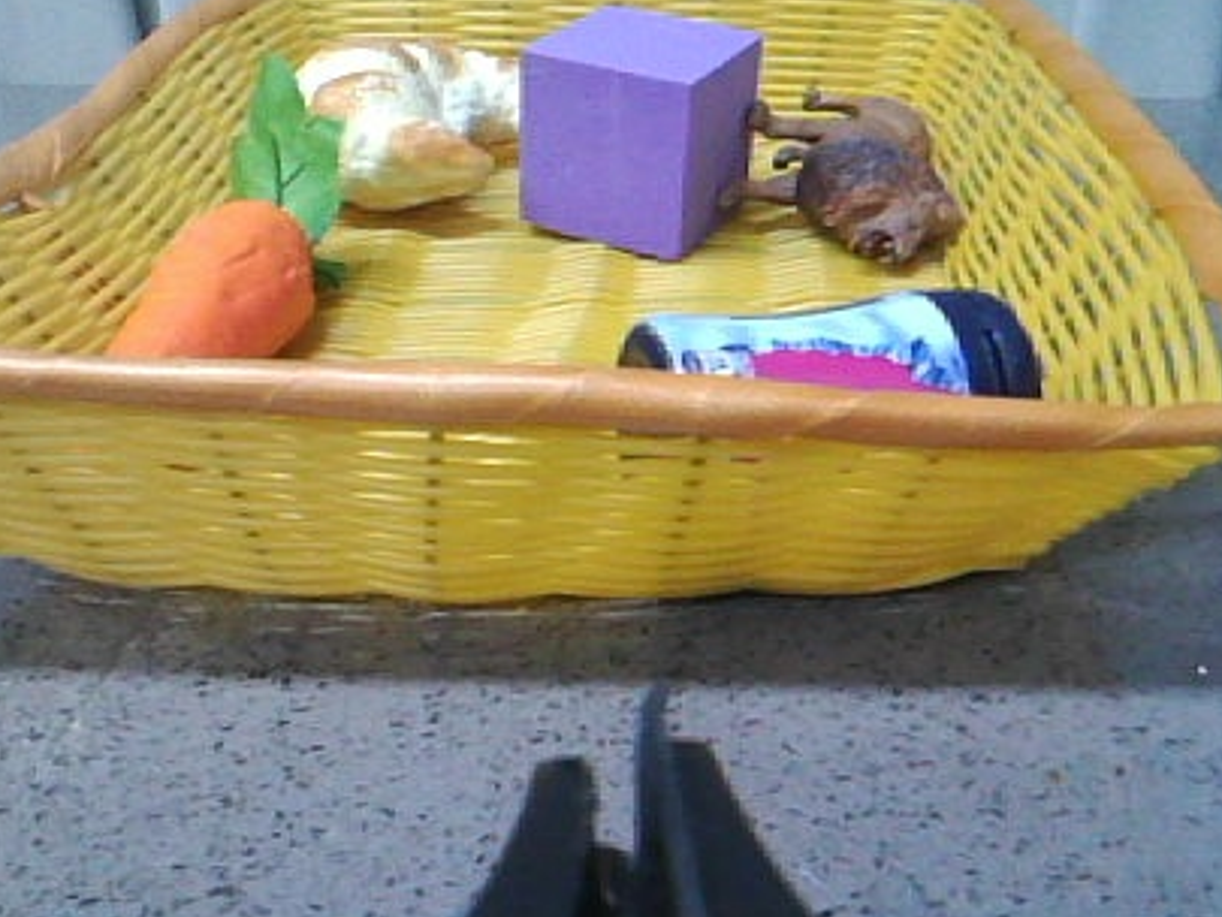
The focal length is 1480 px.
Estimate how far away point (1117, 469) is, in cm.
25.5
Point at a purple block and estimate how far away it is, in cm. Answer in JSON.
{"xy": [641, 95], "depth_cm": 45.4}
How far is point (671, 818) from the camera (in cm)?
9.9
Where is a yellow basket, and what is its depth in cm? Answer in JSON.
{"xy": [451, 441], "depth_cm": 25.0}
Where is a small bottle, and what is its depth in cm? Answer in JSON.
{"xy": [948, 342], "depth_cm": 29.5}
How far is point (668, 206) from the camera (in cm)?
46.9
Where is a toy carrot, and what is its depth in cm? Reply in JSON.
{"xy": [230, 291], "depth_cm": 37.3}
